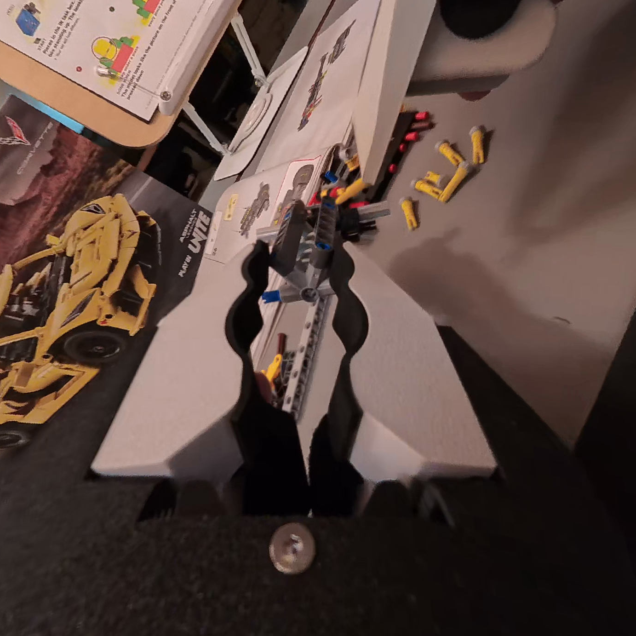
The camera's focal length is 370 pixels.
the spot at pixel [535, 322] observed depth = 15 cm
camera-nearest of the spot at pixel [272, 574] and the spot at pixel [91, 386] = The spot at pixel [272, 574]
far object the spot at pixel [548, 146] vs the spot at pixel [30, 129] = The spot at pixel [30, 129]
